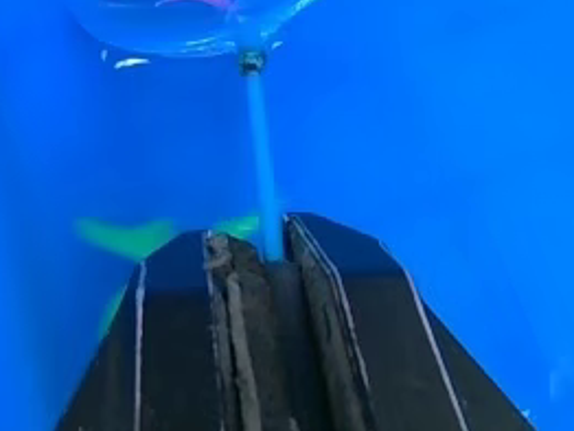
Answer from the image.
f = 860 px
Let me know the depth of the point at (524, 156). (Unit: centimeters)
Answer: 17.3 cm.
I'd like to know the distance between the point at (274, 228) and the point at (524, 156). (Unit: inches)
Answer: 3.3 in.
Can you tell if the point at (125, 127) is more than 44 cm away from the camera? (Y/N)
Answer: N.
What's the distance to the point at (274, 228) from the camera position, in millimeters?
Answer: 105 mm.
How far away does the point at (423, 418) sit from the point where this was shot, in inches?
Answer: 2.5 in.
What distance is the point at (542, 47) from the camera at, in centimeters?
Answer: 18.2 cm.
